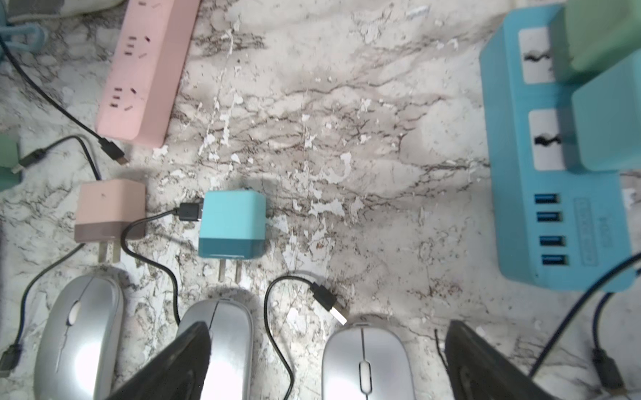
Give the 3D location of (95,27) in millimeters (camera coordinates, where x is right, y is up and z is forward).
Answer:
(-226, 162, 244)

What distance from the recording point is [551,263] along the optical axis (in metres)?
0.14

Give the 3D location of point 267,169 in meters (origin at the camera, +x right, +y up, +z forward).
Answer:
(-0.043, 0.023, 0.196)

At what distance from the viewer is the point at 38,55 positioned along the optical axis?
0.823 ft

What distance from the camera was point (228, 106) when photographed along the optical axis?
0.21 metres

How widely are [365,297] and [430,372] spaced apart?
60mm

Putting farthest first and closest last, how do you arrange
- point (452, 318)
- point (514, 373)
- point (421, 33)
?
point (421, 33) > point (452, 318) > point (514, 373)

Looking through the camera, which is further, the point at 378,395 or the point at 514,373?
the point at 378,395

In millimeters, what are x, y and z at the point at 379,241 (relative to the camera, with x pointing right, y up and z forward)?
(43, -28, 176)

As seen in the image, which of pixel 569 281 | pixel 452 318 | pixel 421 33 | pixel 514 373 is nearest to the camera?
pixel 514 373

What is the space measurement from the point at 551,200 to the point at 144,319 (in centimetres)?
29.5

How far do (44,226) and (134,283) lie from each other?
110 mm

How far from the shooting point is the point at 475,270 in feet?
0.54

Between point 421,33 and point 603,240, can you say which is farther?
point 421,33

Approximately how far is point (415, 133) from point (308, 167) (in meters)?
0.08

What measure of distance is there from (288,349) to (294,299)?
0.03 m

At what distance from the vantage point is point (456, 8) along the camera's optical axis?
18.9cm

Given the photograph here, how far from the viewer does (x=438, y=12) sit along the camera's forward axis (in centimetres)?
19.1

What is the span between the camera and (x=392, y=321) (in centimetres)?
16.8

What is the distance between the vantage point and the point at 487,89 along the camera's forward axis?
0.17 meters

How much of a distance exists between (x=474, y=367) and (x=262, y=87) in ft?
0.70

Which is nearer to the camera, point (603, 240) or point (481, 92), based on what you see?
point (603, 240)

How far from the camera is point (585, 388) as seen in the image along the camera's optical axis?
0.15 metres
